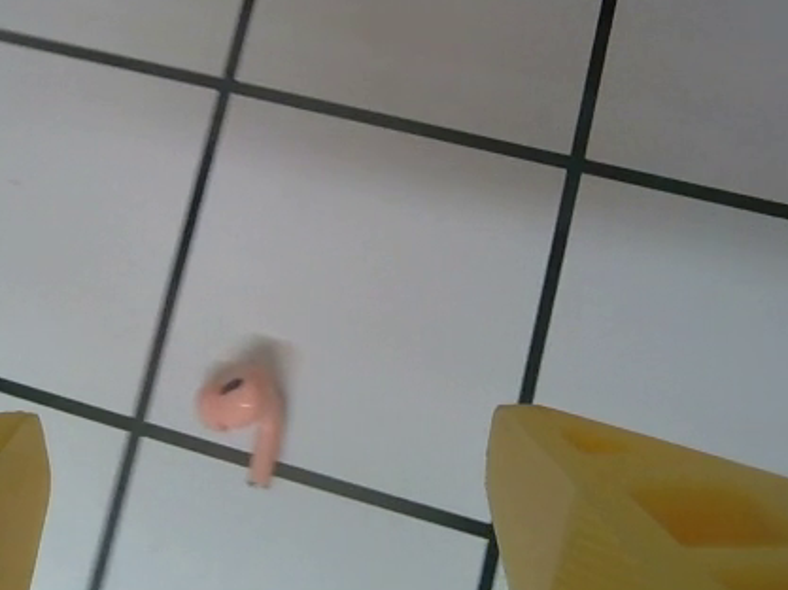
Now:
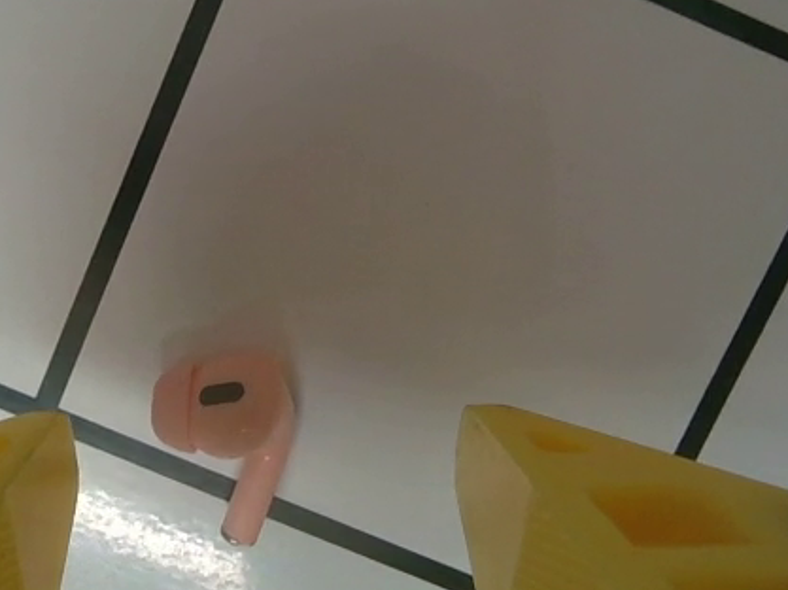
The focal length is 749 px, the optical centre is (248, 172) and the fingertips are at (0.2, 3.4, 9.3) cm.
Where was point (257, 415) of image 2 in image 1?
[251, 395]
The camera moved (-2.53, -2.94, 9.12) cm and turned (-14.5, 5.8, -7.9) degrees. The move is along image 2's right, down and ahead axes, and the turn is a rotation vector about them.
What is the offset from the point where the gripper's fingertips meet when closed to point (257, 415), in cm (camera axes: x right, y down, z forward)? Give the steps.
In image 1: (251, 395)
Lens distortion: small
With the camera's turn undone = (251, 395) rotated by (14.5, -5.8, 7.9) degrees = (159, 194)
Shift in y = 194 - 415 = -221 px
Pixels from centre = 194 - 172 = 22 px
Depth = (focal length * move down - pixels from centre * move ahead) / shift = (749 * (-2.94) - 22 * 9.12) / (-221) = (-2202.06 - 200.64) / (-221) = -2402.7 / (-221) = 10.9 cm
Right of the camera = (x - centre x) * depth / focal length = (257 - 248) * 10.9 / 749 = 0.1 cm
Down from the camera = (y - centre y) * depth / focal length = (415 - 172) * 10.9 / 749 = 3.5 cm
From the fingertips = (right, down, depth) - fingertips = (0.1, 3.5, 10.9) - (0.2, 3.4, 9.3) = (-0.1, 0.1, 1.6) cm
Would the fingertips close on that exact spot? maybe
